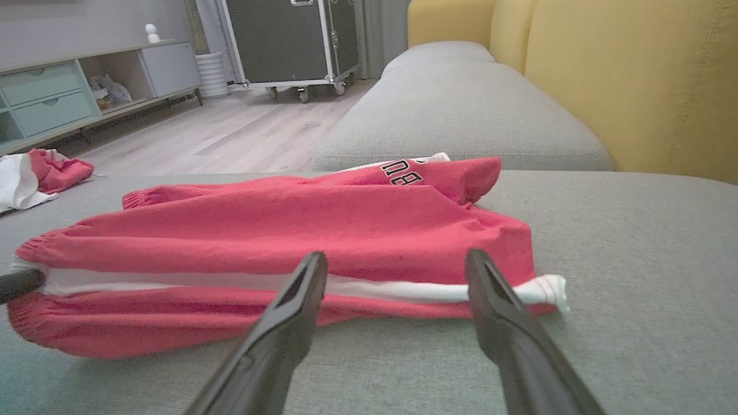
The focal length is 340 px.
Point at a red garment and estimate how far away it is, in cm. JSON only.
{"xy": [280, 228], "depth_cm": 22.2}
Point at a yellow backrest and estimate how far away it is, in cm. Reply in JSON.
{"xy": [672, 62], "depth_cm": 48.2}
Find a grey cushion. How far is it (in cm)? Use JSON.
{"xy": [638, 290], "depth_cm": 22.6}
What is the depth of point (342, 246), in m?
0.217
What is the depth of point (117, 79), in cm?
231.2
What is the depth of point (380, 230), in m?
0.235
